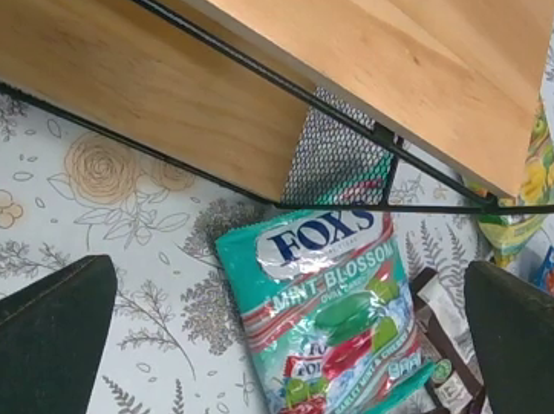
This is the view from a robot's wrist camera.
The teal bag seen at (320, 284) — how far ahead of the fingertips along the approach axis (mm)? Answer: 112
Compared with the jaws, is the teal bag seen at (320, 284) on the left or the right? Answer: right
